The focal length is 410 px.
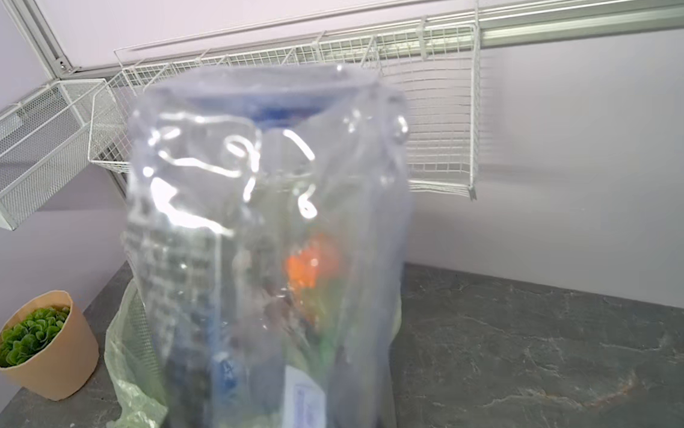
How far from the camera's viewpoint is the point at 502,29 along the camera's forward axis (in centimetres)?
43.6

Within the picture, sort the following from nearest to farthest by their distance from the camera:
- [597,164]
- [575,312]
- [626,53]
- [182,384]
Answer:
1. [182,384]
2. [626,53]
3. [597,164]
4. [575,312]

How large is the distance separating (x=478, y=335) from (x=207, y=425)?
61.5 centimetres

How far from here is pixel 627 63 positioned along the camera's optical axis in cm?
45.5

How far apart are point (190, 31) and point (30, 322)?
521 millimetres

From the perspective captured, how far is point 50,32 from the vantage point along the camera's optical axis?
65.6 centimetres

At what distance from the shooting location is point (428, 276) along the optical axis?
28.32 inches

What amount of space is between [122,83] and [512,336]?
2.370 feet

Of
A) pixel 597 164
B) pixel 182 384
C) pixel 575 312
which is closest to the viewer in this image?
pixel 182 384

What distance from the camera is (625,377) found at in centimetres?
57.8

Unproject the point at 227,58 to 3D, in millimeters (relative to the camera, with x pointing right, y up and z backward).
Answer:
(-168, 214, -552)

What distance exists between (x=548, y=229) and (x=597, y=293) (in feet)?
0.38

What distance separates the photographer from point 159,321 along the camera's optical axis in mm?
71

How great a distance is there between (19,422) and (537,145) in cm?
88.2

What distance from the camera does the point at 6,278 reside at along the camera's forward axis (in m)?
0.67

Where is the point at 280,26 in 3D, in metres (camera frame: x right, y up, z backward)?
(-0.084, 0.238, -0.518)

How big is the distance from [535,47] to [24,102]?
31.72 inches

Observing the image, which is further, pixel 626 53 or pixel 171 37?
pixel 171 37

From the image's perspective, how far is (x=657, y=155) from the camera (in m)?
0.51

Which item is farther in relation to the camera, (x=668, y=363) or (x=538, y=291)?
(x=538, y=291)

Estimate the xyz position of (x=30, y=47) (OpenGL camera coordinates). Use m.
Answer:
(-0.596, 0.295, -0.651)

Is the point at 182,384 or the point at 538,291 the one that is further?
the point at 538,291

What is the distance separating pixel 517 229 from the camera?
2.081 ft
